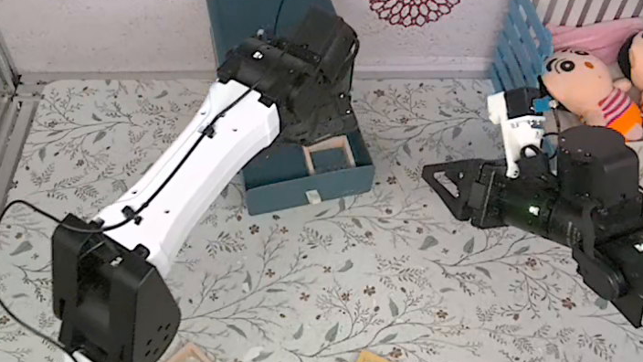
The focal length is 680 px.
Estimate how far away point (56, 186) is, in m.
1.09
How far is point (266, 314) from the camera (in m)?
0.95
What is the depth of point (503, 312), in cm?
95.3
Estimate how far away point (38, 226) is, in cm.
104.3
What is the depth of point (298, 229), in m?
1.03
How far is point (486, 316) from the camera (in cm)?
94.3
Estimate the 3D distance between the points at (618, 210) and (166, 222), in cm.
39.2
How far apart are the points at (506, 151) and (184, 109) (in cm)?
65.7
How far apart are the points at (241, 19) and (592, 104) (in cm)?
55.4
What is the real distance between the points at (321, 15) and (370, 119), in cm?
50.6
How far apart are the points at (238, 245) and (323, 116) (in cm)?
30.7
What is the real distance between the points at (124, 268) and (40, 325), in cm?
51.0
